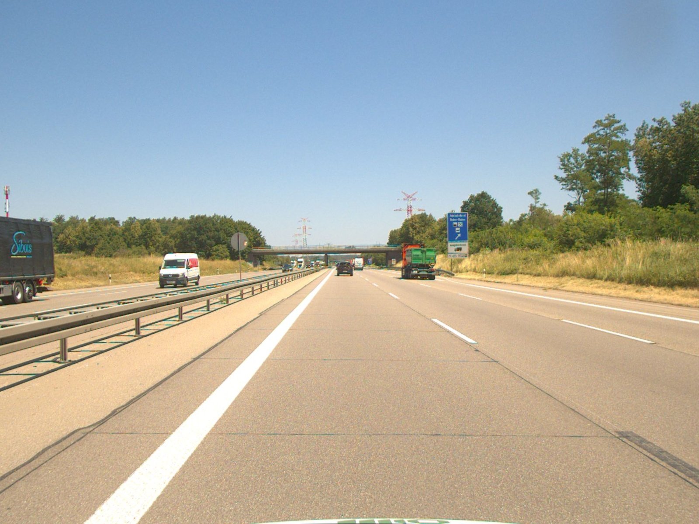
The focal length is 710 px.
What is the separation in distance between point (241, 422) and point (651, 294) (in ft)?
97.2

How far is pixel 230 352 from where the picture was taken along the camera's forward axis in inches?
477

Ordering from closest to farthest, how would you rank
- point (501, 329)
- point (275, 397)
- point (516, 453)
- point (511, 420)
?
point (516, 453)
point (511, 420)
point (275, 397)
point (501, 329)

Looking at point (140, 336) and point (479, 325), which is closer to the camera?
point (140, 336)

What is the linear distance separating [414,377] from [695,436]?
12.6 feet

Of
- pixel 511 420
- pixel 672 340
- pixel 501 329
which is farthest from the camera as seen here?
pixel 501 329

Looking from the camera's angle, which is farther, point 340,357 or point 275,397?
point 340,357

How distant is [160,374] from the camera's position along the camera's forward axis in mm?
9682

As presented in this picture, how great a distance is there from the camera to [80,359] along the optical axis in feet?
37.1

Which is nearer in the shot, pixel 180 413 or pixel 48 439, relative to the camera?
pixel 48 439

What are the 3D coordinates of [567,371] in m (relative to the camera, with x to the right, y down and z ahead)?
(3.16, 1.52, 10.23)

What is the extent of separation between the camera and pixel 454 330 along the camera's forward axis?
16.4 metres

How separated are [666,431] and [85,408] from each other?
5.78 m

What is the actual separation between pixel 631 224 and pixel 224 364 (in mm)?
52140

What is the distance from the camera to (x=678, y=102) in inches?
2954

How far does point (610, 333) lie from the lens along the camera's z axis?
15959mm

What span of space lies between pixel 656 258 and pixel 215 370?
33.5 metres

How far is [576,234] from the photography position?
58.9 m

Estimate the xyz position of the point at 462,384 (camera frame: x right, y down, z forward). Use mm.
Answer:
(1455, 1502, 9083)

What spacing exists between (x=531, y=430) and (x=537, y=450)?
0.77m

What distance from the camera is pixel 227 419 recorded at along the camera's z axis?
6880mm

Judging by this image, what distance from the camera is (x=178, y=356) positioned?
37.4 feet

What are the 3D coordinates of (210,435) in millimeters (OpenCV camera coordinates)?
(-1251, 1488, 6370)
